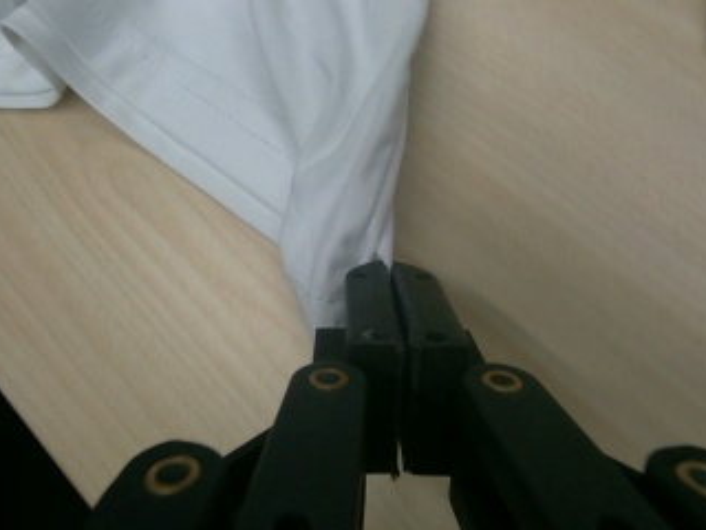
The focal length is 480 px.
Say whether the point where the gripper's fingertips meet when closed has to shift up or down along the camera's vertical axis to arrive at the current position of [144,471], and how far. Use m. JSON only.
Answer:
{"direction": "down", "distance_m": 0.017}

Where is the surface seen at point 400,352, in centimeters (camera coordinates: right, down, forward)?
(0.7, 1.3, 7.4)

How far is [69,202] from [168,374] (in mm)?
62

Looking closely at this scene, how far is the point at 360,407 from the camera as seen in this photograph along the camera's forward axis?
0.205ft

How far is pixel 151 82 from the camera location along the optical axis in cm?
14.3

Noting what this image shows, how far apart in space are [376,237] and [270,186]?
44mm

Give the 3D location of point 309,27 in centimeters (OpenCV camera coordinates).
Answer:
(-1.1, -6.3, 12.6)

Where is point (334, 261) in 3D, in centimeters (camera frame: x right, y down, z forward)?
(-0.4, -0.1, 9.8)

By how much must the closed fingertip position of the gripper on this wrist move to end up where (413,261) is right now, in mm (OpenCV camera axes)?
(9, -7, 4)

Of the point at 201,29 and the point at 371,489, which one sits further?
the point at 201,29

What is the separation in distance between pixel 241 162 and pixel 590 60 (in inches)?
3.66

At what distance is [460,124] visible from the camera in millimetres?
123

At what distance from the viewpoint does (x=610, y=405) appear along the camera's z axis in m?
0.107

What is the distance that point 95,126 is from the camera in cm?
14.4

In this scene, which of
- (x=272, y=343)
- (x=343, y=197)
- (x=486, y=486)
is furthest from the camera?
(x=272, y=343)

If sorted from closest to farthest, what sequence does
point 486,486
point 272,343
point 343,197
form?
point 486,486 → point 343,197 → point 272,343

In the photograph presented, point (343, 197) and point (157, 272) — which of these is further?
point (157, 272)

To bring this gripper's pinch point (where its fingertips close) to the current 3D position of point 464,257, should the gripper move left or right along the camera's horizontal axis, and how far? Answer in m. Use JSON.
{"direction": "right", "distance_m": 0.022}

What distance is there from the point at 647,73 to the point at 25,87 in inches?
7.11

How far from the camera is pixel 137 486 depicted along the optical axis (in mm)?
51

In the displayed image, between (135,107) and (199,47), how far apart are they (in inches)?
1.04

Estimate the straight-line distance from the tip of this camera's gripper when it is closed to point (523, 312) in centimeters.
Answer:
3.5

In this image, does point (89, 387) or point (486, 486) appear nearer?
point (486, 486)

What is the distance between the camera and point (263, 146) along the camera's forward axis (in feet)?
0.435

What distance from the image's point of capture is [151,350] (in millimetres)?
130

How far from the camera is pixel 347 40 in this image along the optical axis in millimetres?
109

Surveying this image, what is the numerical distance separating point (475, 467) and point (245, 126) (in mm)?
106
